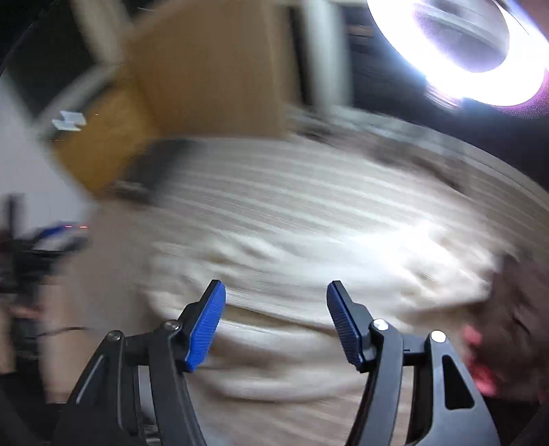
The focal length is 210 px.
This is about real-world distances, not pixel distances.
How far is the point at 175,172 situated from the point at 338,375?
0.537 m

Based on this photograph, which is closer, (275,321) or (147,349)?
(147,349)

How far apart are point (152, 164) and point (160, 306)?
397 mm

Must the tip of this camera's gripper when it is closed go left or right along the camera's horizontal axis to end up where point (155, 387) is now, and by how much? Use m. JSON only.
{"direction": "left", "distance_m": 0.036}

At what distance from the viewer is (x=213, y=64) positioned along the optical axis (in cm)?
35.3

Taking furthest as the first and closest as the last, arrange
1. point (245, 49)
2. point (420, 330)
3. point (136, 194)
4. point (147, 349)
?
point (136, 194)
point (245, 49)
point (420, 330)
point (147, 349)

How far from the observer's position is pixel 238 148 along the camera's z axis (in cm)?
46.9

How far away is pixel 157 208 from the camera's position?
16.79 inches

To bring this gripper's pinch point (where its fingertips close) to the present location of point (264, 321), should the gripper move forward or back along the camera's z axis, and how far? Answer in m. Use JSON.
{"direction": "forward", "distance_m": 0.137}

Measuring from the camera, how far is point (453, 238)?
0.256 m

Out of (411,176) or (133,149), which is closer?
(411,176)

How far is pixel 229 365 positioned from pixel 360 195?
33.3 cm

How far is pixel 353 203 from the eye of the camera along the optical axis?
12.99 inches

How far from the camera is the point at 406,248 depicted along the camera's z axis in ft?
0.893

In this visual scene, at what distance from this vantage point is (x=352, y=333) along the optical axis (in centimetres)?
7.3

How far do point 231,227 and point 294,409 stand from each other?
0.979 ft

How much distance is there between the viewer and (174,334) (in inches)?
2.66

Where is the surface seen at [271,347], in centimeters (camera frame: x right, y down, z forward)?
(-0.3, 15.6, 24.6)

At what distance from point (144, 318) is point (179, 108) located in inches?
21.41

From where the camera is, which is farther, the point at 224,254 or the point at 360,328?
the point at 224,254

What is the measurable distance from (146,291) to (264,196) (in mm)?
282

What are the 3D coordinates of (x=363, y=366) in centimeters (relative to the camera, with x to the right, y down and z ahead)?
(3.3, 5.1, 6.0)

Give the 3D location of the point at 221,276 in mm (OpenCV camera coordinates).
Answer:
(-81, 73, 313)

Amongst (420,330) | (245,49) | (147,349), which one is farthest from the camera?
(245,49)

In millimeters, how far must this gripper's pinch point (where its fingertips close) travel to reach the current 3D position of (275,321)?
161

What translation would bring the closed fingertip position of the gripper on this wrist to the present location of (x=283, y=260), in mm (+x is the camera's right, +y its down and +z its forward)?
(12, 11, 177)

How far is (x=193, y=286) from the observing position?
0.312 m
